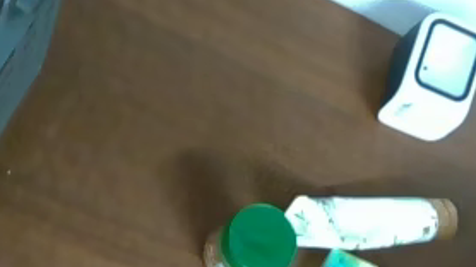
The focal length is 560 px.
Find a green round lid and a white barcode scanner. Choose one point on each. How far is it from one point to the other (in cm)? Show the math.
Green round lid: pixel (259, 235), depth ≈ 50.4 cm
White barcode scanner: pixel (437, 64), depth ≈ 64.3 cm
Gap in the image plane ≈ 29.1 cm
Depth gap = 64.3 - 50.4 = 13.9 cm
Distance = √(gap in the image plane² + depth gap²) = √(29.1² + 13.9²) = 32.2 cm
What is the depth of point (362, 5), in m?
0.72
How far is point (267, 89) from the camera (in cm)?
66.0
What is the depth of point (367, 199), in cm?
62.3
